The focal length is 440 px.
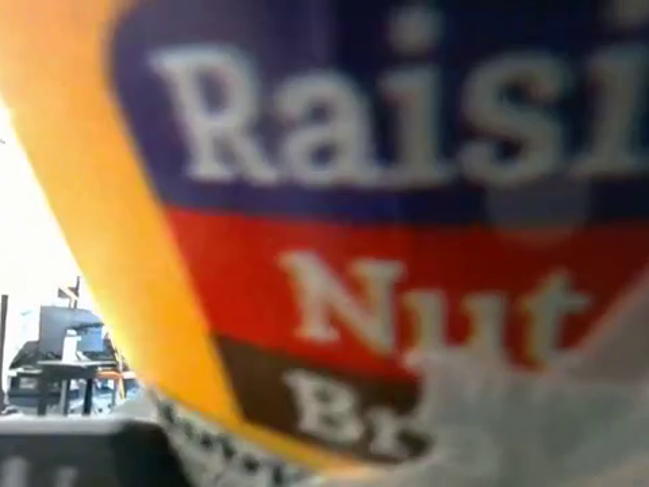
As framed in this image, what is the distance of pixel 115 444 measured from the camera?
0.114ft

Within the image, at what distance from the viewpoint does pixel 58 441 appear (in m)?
0.03

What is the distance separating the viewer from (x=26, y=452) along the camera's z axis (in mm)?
35

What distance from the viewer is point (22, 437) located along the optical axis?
34 mm

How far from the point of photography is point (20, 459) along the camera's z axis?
0.114ft

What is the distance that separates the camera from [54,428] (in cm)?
3.4
